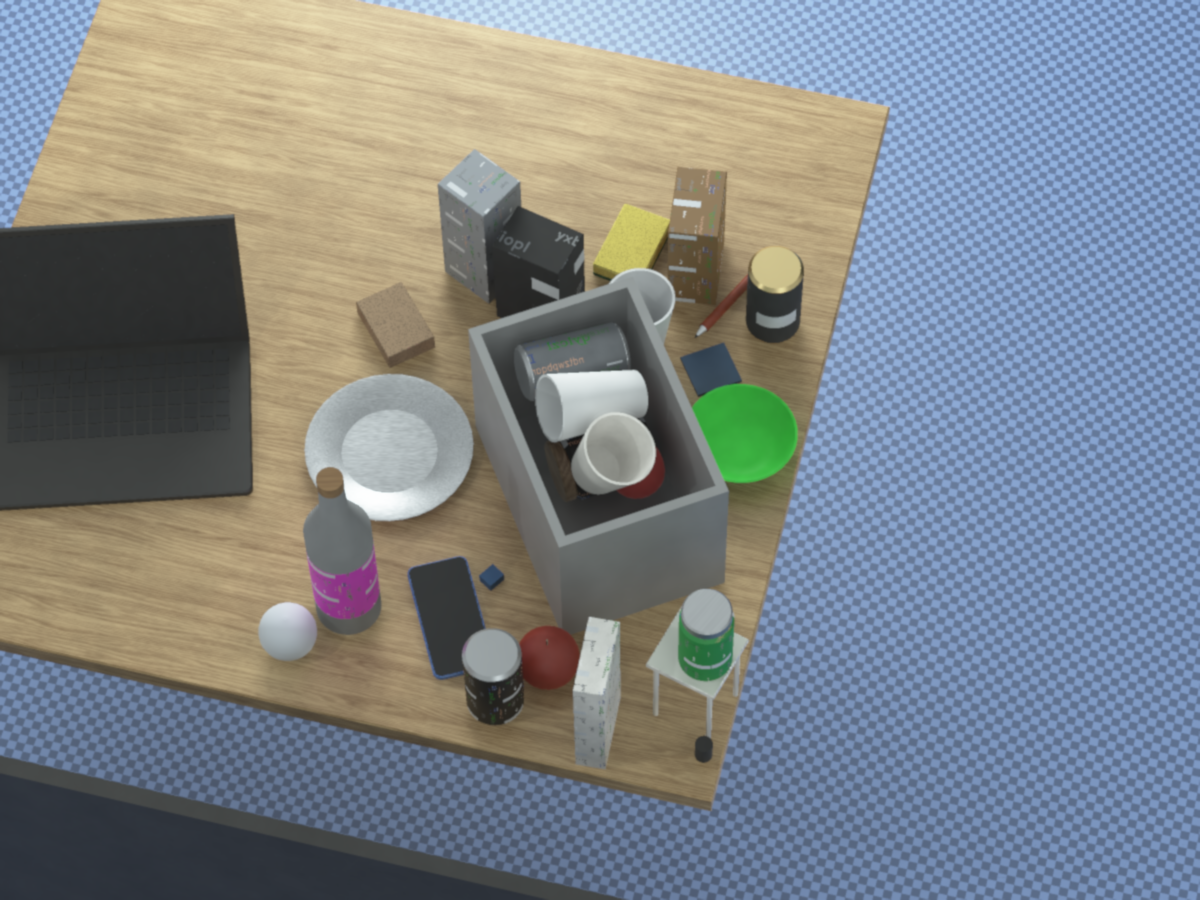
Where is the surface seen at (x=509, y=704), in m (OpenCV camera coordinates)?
(-0.102, 0.286, 4.076)

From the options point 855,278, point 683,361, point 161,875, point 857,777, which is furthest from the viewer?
point 855,278

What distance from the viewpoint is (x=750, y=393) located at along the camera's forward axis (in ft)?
14.106

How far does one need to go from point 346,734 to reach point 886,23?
1.387 metres

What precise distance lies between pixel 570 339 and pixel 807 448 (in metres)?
0.952

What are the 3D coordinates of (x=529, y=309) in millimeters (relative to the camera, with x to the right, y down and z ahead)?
(-84, -168, 4330)

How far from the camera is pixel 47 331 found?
432.8 centimetres

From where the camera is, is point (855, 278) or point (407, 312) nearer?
point (407, 312)

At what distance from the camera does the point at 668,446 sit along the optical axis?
4210mm

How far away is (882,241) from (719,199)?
94.9cm

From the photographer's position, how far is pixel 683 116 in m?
4.528

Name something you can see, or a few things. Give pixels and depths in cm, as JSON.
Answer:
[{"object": "cap", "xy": [703, 749], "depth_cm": 406.8}, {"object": "cup", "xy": [586, 400], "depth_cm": 407.1}]

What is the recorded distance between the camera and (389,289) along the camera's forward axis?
437.5cm

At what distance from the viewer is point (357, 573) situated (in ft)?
13.306

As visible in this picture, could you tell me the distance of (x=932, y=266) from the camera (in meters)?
5.175

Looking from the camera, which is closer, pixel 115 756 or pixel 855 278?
pixel 115 756

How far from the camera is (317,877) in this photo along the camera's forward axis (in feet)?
12.917

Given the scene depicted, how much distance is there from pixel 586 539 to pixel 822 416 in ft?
3.692
